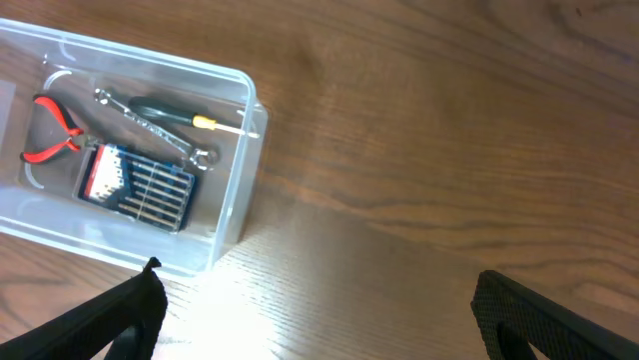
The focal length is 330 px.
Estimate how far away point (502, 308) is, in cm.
7.8
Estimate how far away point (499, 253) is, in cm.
34.1
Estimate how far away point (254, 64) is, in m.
0.372
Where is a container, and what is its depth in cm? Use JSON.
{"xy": [58, 64], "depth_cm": 39.5}
